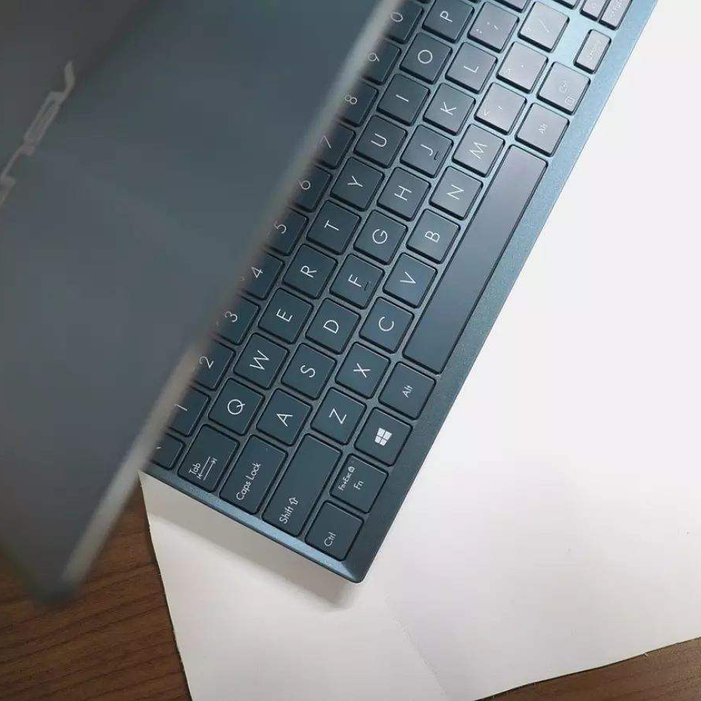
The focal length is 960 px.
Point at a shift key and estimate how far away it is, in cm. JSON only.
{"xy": [301, 485], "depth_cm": 35.2}
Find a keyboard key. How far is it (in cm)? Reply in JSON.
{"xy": [474, 261], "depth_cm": 36.1}
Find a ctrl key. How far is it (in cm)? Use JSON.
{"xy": [334, 531], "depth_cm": 35.3}
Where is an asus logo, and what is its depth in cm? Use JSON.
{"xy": [23, 150], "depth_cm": 27.5}
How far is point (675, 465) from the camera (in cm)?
37.7
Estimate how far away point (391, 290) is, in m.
0.356
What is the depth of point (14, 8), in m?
0.287
